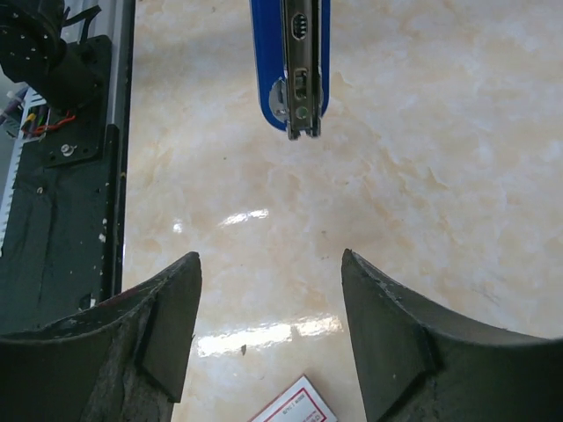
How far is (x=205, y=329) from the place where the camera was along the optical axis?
296 mm

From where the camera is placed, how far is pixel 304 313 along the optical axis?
288mm

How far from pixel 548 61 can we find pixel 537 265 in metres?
0.219

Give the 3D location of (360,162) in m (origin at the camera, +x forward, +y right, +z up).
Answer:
(0.334, 0.076, 0.050)

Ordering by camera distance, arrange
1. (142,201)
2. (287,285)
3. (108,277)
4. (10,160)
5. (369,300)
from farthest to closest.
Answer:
(10,160)
(142,201)
(108,277)
(287,285)
(369,300)

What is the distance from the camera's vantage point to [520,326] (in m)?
0.258

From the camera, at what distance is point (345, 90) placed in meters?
0.371

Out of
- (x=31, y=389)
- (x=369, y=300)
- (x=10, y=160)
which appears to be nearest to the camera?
(x=31, y=389)

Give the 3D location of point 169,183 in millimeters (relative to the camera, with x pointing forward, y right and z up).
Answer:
(362, -118, 32)

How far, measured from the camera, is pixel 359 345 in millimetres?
117

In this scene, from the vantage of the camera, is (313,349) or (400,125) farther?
(400,125)

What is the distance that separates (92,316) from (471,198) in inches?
12.20

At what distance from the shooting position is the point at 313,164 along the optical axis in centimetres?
34.2

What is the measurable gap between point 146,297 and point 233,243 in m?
0.230

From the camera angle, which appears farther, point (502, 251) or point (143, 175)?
point (143, 175)

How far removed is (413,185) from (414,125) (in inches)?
2.63

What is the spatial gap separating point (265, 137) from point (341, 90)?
9.9 centimetres

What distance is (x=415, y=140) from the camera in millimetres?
334

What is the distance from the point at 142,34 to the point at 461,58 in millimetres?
402

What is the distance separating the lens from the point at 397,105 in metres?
0.353

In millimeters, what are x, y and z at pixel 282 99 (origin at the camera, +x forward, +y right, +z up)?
(165, 1, 55)

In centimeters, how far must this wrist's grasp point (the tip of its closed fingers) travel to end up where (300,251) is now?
16.3

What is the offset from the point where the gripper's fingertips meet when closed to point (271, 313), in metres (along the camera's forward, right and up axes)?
(0.144, -0.005, -0.064)

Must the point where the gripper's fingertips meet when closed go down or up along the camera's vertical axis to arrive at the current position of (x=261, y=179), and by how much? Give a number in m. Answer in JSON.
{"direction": "up", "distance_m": 0.054}

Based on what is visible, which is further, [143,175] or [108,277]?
[143,175]

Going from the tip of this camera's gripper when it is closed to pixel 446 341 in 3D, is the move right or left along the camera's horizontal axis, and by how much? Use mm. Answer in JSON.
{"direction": "right", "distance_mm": 34}

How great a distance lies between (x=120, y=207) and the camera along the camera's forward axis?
36.3 centimetres
